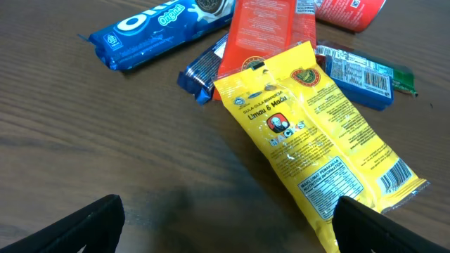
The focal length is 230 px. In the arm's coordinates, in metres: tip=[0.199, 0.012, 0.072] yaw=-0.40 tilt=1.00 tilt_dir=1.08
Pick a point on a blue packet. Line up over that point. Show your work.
Blue packet: pixel (180, 20)
Going straight down, the gripper lands at: (207, 230)
Offset right in the image ~ -0.040 m
Offset up in the image ~ 0.185 m
Image right, in the arm's axes = (cos(yaw), sin(yaw)) = (cos(-0.40), sin(-0.40)) = (0.921, -0.389)
Image up, in the arm's axes = (-sin(yaw), cos(yaw)) = (0.389, 0.921)
Move = offset right * image right + offset up * image up = -0.040 * (0.921, -0.389) + 0.185 * (0.389, 0.921) = (0.035, 0.186) m
Goal = tip + move = (0.199, 0.012) + (0.035, 0.186) = (0.234, 0.198) m
Distance to move = sqrt(0.035**2 + 0.186**2) = 0.189 m
Lined up before the move (within 0.02 m)? 0.189 >= 0.02, so no
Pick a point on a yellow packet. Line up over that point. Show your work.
Yellow packet: pixel (333, 161)
Going straight down, the gripper lands at: (207, 230)
Offset right in the image ~ 0.094 m
Offset up in the image ~ 0.048 m
Image right, in the arm's axes = (cos(yaw), sin(yaw)) = (cos(-0.40), sin(-0.40)) = (0.921, -0.389)
Image up, in the arm's axes = (-sin(yaw), cos(yaw)) = (0.389, 0.921)
Move = offset right * image right + offset up * image up = 0.094 * (0.921, -0.389) + 0.048 * (0.389, 0.921) = (0.105, 0.008) m
Goal = tip + move = (0.199, 0.012) + (0.105, 0.008) = (0.304, 0.020) m
Distance to move = sqrt(0.105**2 + 0.008**2) = 0.105 m
Lined up before the move (within 0.02 m)? 0.105 >= 0.02, so no
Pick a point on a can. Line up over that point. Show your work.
Can: pixel (350, 14)
Going straight down, the gripper lands at: (207, 230)
Offset right in the image ~ 0.158 m
Offset up in the image ~ 0.240 m
Image right, in the arm's axes = (cos(yaw), sin(yaw)) = (cos(-0.40), sin(-0.40)) = (0.921, -0.389)
Image up, in the arm's axes = (-sin(yaw), cos(yaw)) = (0.389, 0.921)
Move = offset right * image right + offset up * image up = 0.158 * (0.921, -0.389) + 0.240 * (0.389, 0.921) = (0.239, 0.160) m
Goal = tip + move = (0.199, 0.012) + (0.239, 0.160) = (0.438, 0.172) m
Distance to move = sqrt(0.239**2 + 0.160**2) = 0.288 m
Lined up before the move (within 0.02 m)? 0.288 >= 0.02, so no
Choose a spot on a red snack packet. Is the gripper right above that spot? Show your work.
Red snack packet: pixel (272, 23)
Going straight down, the gripper lands at: (207, 230)
Offset right in the image ~ 0.052 m
Offset up in the image ~ 0.188 m
Image right, in the arm's axes = (cos(yaw), sin(yaw)) = (cos(-0.40), sin(-0.40)) = (0.921, -0.389)
Image up, in the arm's axes = (-sin(yaw), cos(yaw)) = (0.389, 0.921)
Move = offset right * image right + offset up * image up = 0.052 * (0.921, -0.389) + 0.188 * (0.389, 0.921) = (0.121, 0.153) m
Goal = tip + move = (0.199, 0.012) + (0.121, 0.153) = (0.320, 0.165) m
Distance to move = sqrt(0.121**2 + 0.153**2) = 0.195 m
Lined up (within 0.02 m)? 0.195 >= 0.02, so no
